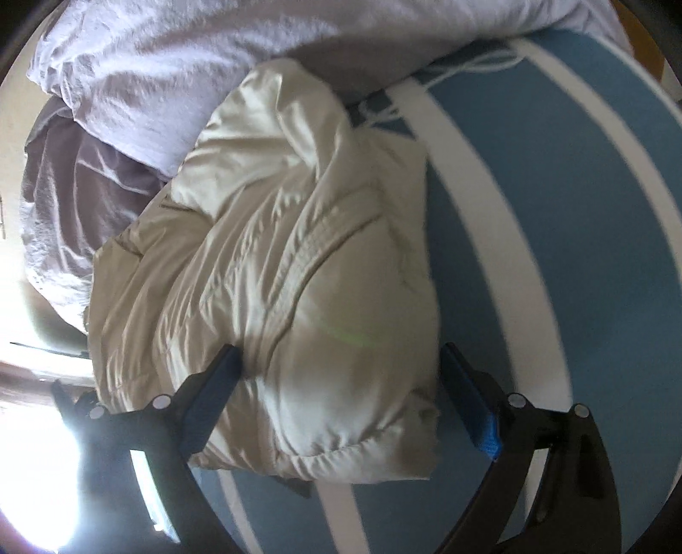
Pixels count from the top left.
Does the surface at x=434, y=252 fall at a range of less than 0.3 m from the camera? yes
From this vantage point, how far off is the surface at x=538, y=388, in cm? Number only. 9.9
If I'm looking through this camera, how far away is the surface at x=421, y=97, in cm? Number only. 15.9
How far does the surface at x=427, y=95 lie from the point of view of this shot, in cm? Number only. 15.7
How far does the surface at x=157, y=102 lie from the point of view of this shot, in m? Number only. 0.123
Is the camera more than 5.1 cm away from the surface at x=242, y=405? yes
